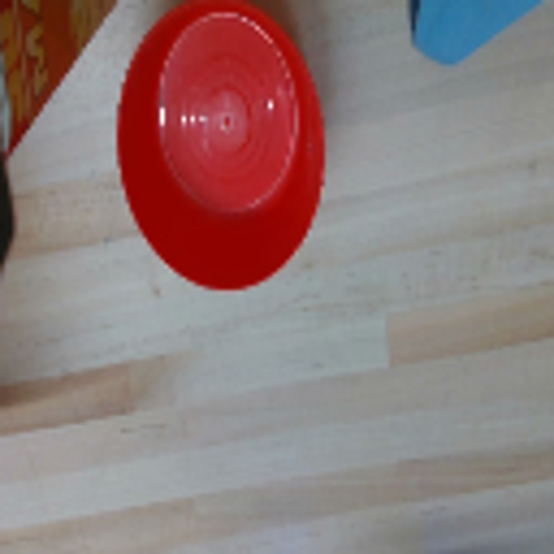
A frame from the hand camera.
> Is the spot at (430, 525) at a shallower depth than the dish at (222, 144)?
No
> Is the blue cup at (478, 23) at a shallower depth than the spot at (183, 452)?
Yes
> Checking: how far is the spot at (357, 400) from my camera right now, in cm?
39.7 centimeters
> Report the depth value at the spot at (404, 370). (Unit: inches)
15.3 inches
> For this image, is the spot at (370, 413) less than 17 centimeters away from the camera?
No
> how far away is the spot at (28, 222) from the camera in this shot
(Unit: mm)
359 millimeters
